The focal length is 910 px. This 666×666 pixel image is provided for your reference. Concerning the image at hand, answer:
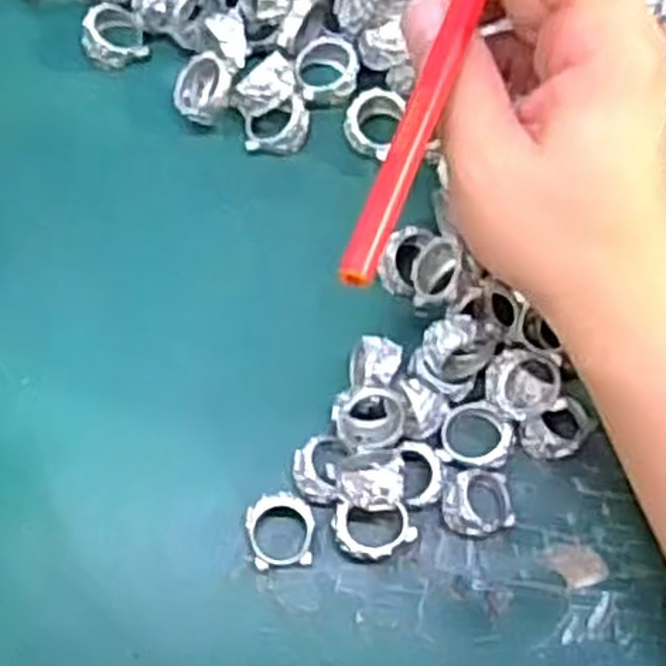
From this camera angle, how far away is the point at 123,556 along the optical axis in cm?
30.5

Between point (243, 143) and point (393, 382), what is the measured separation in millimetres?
116

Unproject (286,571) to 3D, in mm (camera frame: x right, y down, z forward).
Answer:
(-16, 84, 309)

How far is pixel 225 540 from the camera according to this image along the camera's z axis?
1.017ft

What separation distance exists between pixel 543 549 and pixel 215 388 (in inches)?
5.05

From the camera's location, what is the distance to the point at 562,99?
258mm

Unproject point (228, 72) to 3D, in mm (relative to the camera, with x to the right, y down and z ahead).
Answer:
(-40, -95, 353)

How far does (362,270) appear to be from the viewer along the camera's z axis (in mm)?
241

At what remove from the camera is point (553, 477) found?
32.7cm

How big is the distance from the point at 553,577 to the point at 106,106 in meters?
0.246

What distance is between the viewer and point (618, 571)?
0.315 meters

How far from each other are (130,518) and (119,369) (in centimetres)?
5.5

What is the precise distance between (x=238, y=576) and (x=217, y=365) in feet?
0.253

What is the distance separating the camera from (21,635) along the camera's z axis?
293mm

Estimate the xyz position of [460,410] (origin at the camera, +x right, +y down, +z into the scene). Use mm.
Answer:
(44, 29, 326)

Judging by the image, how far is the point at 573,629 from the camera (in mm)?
310

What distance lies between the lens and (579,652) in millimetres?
307

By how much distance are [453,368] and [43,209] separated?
0.545 feet
